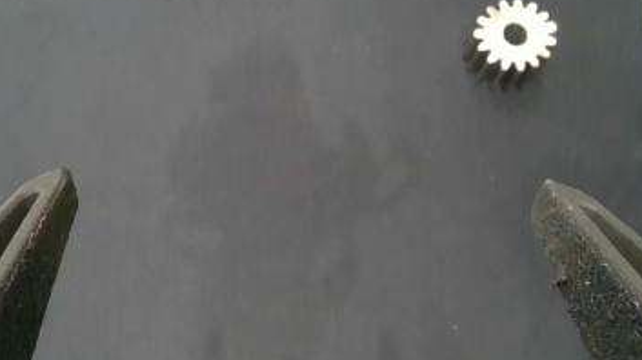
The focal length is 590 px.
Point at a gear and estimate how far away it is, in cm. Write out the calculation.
Position in the image: (513, 40)
Opposite edges: (478, 72), (539, 11)
Size in pixels = √((539 - 478)² + (72 - 11)²) = 86 px
Real size ≈ 5.3 cm
Distance = focal length · real size / size in pixels = 590 · 5.3 / 86 = 36.4 cm
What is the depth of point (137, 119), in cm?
41.4
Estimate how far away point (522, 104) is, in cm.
39.6
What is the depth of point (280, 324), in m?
0.38
